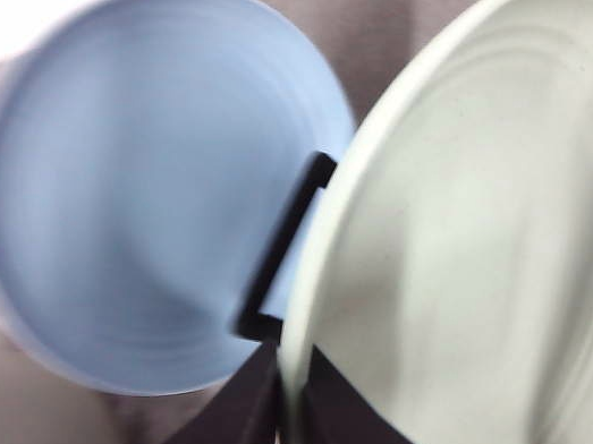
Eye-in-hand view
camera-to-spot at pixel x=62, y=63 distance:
21 cm
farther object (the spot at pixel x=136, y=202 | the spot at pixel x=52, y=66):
the spot at pixel x=136, y=202
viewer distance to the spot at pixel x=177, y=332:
28 cm
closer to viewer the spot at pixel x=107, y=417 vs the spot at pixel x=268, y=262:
the spot at pixel x=268, y=262
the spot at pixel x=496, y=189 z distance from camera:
16 cm
